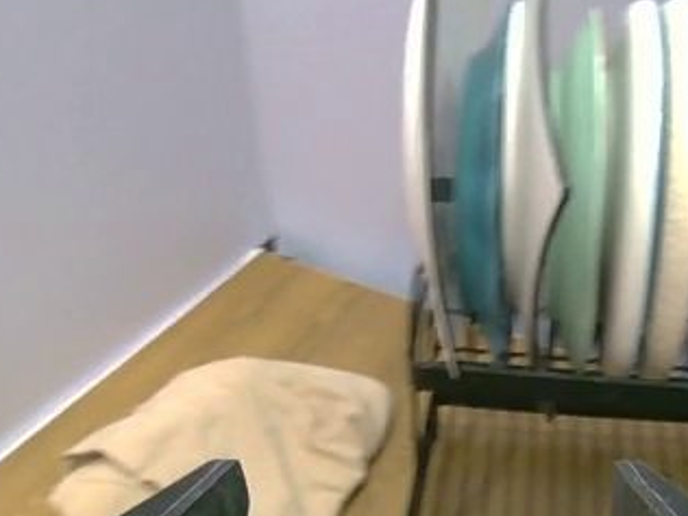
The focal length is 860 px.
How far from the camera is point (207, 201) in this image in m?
0.910

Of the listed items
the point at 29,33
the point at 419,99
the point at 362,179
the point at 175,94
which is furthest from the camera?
the point at 362,179

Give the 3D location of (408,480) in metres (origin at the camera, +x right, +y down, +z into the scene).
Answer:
(0.052, 0.183, 0.690)

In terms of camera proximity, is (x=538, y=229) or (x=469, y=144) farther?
(x=469, y=144)

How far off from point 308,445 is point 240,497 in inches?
22.10

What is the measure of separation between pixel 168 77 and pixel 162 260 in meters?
0.172

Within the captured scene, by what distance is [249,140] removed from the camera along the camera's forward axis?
94.1 centimetres

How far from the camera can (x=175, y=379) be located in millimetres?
750

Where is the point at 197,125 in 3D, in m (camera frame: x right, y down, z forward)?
(-0.138, -0.125, 0.869)

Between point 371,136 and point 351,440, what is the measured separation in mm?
326

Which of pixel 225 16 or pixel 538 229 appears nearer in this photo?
pixel 538 229

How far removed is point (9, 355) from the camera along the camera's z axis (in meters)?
0.745

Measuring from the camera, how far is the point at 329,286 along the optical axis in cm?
92.5

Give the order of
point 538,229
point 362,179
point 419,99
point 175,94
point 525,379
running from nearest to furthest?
point 538,229, point 419,99, point 525,379, point 175,94, point 362,179

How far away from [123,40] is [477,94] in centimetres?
45.3

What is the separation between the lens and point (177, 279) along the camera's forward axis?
89.9 cm

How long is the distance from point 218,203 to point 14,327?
0.844ft

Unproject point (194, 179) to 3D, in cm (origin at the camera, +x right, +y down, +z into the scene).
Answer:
(-14.4, -7.5, 88.4)

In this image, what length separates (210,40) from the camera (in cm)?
85.6

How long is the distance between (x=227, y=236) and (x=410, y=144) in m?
0.570

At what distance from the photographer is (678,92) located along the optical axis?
0.377 meters

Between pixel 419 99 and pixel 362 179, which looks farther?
pixel 362 179

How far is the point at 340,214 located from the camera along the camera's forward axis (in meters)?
0.957
